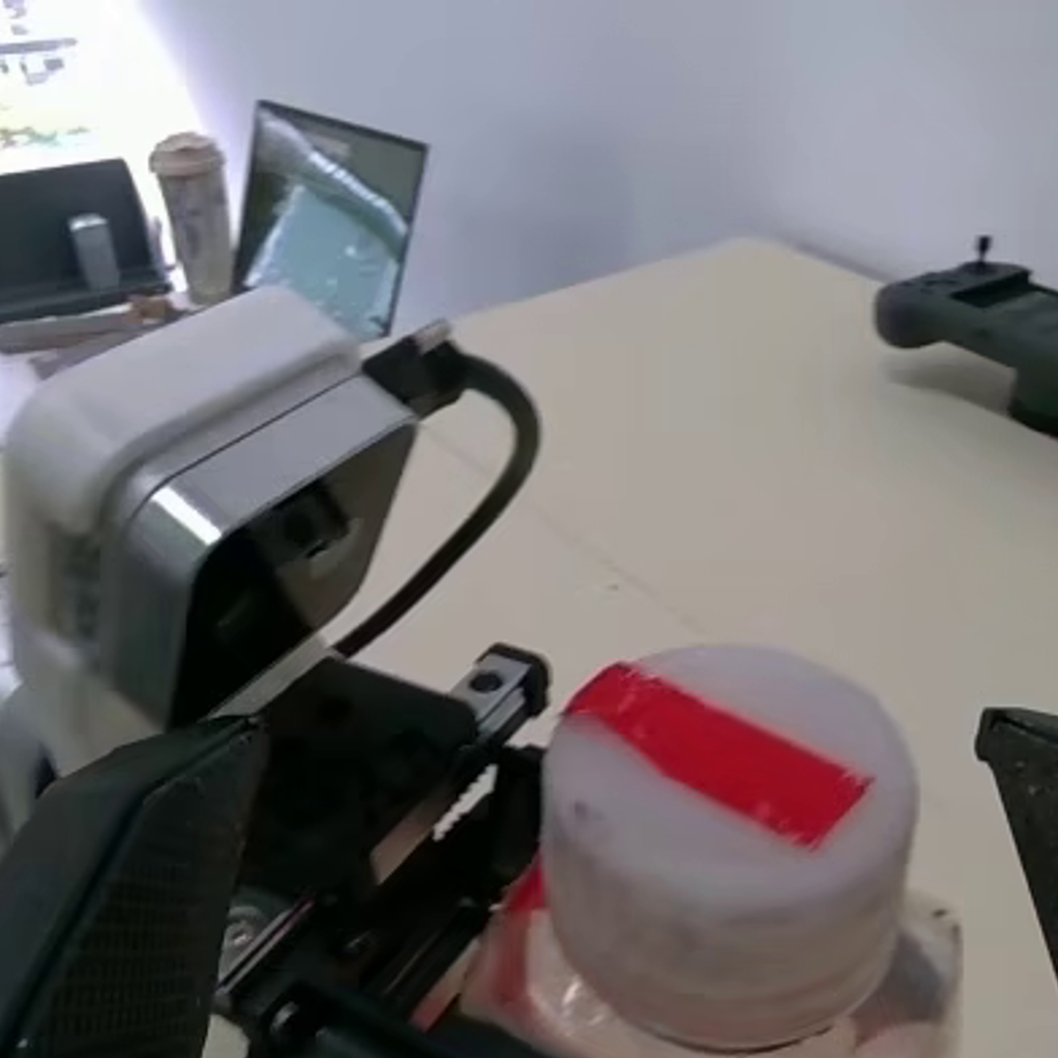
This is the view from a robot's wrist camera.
Query: Does the cap seen at (727, 784) measure over 3 inches across? Answer in JSON.
Result: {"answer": false}
Query: Should the bottle seen at (713, 943) be moved right or left so that it lands in the horizontal middle of the photo? Answer in JSON.
Result: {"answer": "left"}
Query: the spot where the cap seen at (727, 784) is: what camera-relative move (left/right, up/down, forward/back) gets the bottle seen at (713, 943) there? Answer in inches. Positive means left and down and forward. Answer in JSON.
Result: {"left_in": -0.1, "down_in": -0.6, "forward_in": 0.2}
